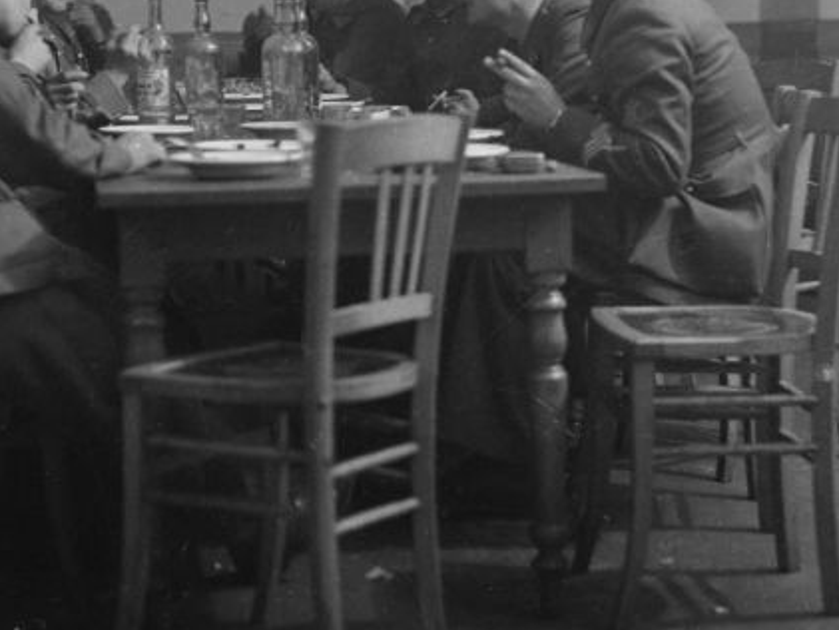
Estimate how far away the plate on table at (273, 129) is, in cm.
351.8
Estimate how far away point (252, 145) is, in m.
2.828
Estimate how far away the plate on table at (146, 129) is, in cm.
352.1
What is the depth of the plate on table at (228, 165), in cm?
243.0
